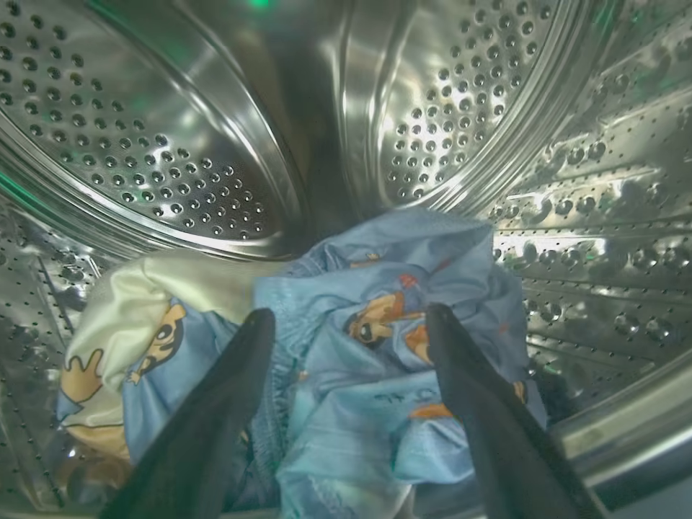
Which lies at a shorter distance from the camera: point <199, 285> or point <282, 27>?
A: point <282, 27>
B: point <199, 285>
B
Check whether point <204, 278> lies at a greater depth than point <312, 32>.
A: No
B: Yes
A
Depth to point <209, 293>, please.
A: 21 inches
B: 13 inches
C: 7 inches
C
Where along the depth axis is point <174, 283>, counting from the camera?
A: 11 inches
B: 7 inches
B
